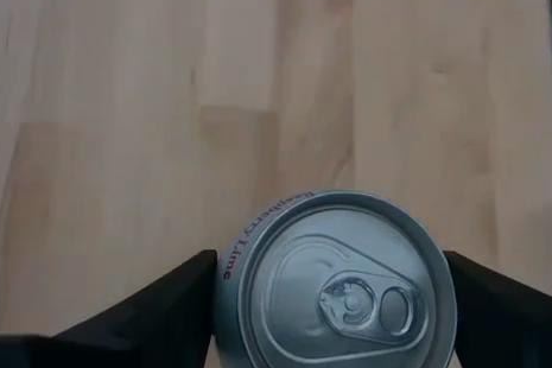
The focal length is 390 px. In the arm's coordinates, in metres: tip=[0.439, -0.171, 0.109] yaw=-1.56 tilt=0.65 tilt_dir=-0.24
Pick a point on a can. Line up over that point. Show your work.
Can: at (336, 299)
Going straight down, the gripper lands at: (333, 273)
Offset right in the picture ≈ -0.005 m
Offset up in the picture ≈ -0.008 m
Picture right, in the arm's axes = (cos(yaw), sin(yaw)) = (cos(-1.56), sin(-1.56)) = (0.011, -1.000)
Picture up, in the arm's axes = (-sin(yaw), cos(yaw)) = (1.000, 0.011)
Move = offset right * picture right + offset up * picture up = -0.005 * (0.011, -1.000) + (-0.008) * (1.000, 0.011) = (-0.008, 0.005) m
Goal = tip + move = (0.439, -0.171) + (-0.008, 0.005) = (0.431, -0.166) m
Distance to move = sqrt((-0.008)^2 + 0.005^2) = 0.009 m
Lined up before moving (within 0.02 m)? 0.009 < 0.02, so yes
